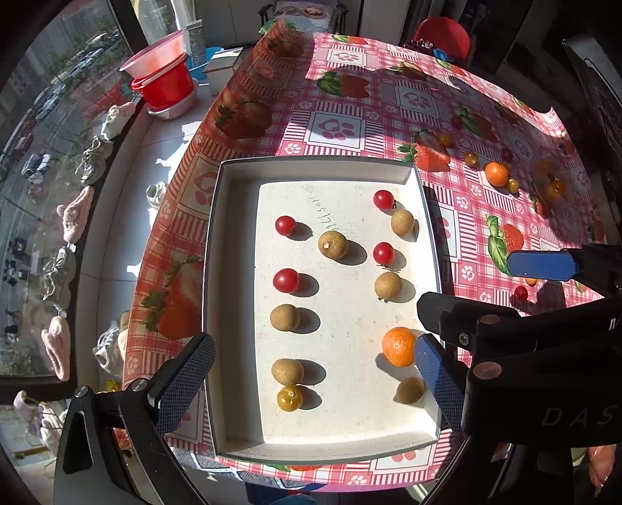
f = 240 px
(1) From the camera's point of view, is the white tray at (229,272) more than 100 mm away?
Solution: Yes.
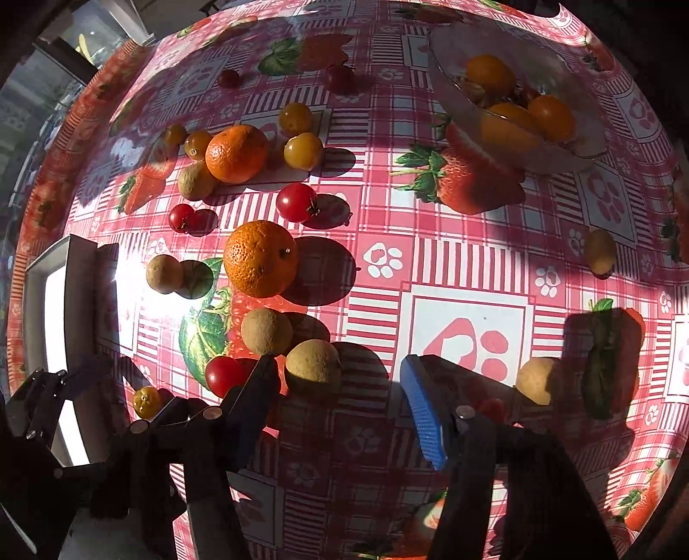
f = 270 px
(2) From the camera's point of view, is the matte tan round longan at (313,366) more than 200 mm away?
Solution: No.
